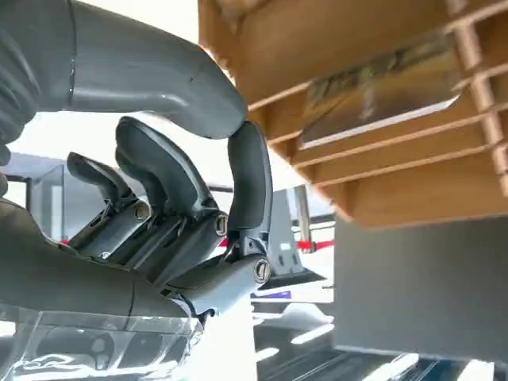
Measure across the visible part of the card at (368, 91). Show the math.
True span ~ 5.4 cm
Edges: (305, 111), (455, 65)
Span in the image = sqrt((455 - 305)**2 + (111 - 65)**2) = 157 px
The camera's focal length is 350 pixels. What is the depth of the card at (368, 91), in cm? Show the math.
Distance = focal length * true span / span in the image = 350 * 5.4 / 157 = 12.0 cm
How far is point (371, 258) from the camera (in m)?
0.316
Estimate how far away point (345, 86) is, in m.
0.136
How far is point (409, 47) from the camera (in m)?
0.125
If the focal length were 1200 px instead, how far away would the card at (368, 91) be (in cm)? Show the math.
Distance = focal length * true span / span in the image = 1200 * 5.4 / 157 = 41.3 cm
